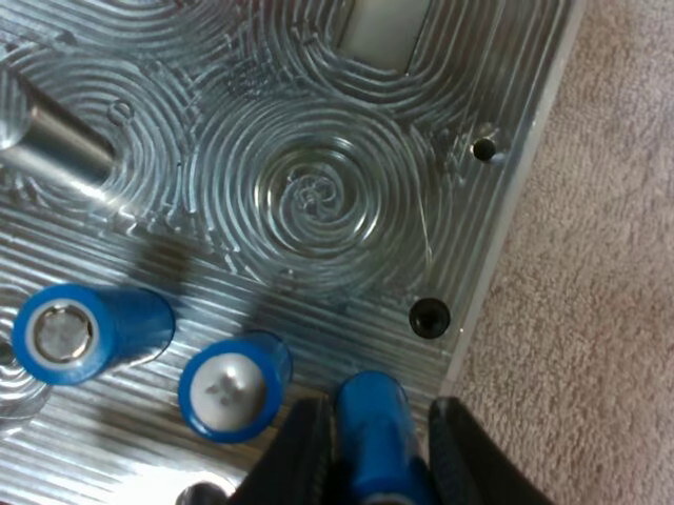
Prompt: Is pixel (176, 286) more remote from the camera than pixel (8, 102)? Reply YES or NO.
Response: YES

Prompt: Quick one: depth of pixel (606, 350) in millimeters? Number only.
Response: 222

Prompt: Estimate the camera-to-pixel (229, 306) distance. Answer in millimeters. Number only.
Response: 159

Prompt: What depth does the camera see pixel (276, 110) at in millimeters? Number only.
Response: 162

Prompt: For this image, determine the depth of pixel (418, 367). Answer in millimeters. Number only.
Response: 161

